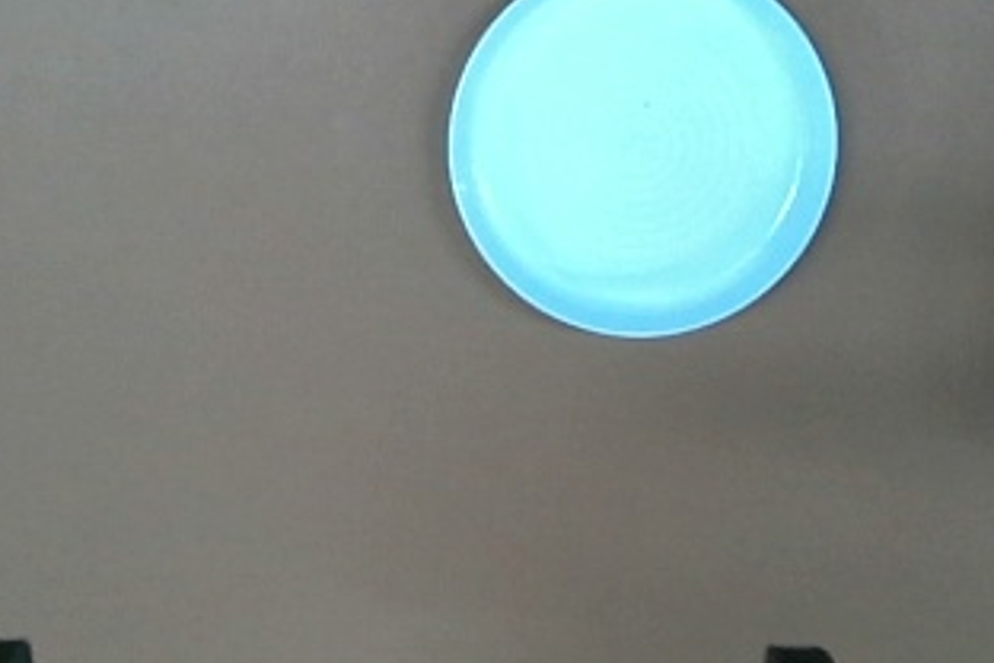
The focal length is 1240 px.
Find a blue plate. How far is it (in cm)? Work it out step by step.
Pixel: (645, 125)
Endpoints: (450, 145), (836, 145)
Span in pixels = 836 - 450 = 386 px
True span ~ 18.5 cm
Depth = focal length * true span / span in pixels = 1240 * 18.5 / 386 = 59.4 cm
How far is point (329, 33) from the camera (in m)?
0.615
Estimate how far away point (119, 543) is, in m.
0.664
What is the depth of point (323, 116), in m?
0.621
